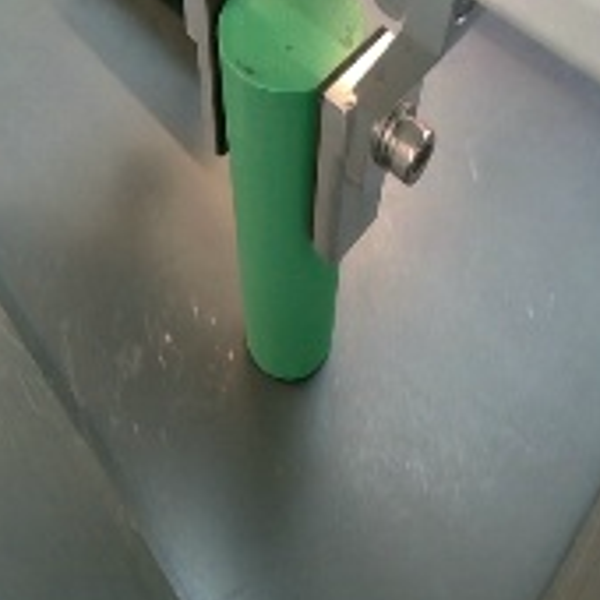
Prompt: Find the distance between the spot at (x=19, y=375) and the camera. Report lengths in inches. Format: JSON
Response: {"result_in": 6.9}

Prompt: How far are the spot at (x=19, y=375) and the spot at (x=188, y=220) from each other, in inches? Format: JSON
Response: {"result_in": 3.2}

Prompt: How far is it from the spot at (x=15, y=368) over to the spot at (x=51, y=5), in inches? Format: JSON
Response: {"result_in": 7.0}

